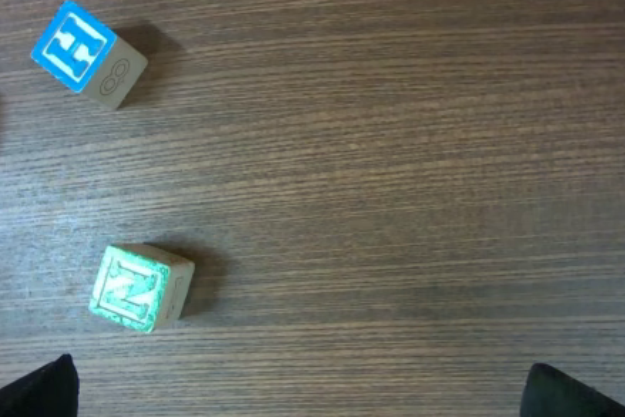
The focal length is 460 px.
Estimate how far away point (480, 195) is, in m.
0.20
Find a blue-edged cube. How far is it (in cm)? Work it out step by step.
Pixel: (81, 51)
Edge pixels: (67, 86), (108, 30)
Apparent size = √((108 − 67)² + (86 − 30)²) = 69 px
Real size ≈ 2.9 cm
Distance = focal length × real size / apparent size = 460 × 2.9 / 69 = 19.3 cm
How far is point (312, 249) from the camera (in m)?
0.21
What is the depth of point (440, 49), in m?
0.20
